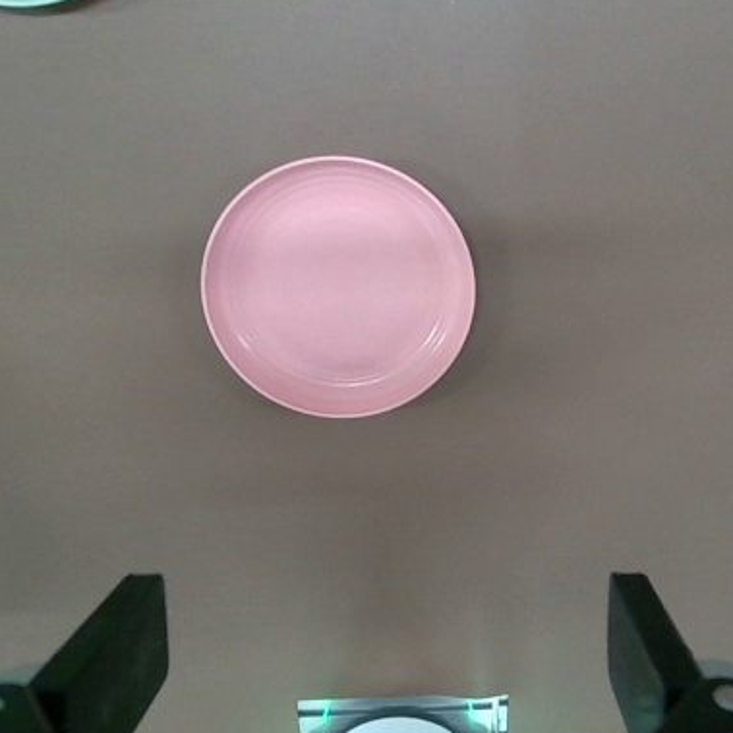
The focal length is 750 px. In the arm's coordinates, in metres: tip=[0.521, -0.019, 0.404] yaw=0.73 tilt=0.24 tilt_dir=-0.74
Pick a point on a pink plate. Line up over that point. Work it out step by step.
Pink plate: at (339, 289)
Spot straight below the gripper: (407, 211)
Error right in the picture ≈ -0.053 m
Error up in the picture ≈ -0.058 m
Picture right, in the arm's axes = (cos(yaw), sin(yaw)) = (cos(0.73), sin(0.73)) = (0.745, 0.667)
Picture up, in the arm's axes = (-sin(yaw), cos(yaw)) = (-0.667, 0.745)
Move = error right * picture right + error up * picture up = -0.053 * (0.745, 0.667) + (-0.058) * (-0.667, 0.745) = (-0.001, -0.079) m
Target = tip + move = (0.521, -0.019) + (-0.001, -0.079) = (0.520, -0.098) m
Length of the move = sqrt((-0.001)^2 + (-0.079)^2) = 0.079 m
Lined up to begin with (within 0.02 m)? 0.079 >= 0.02, so no
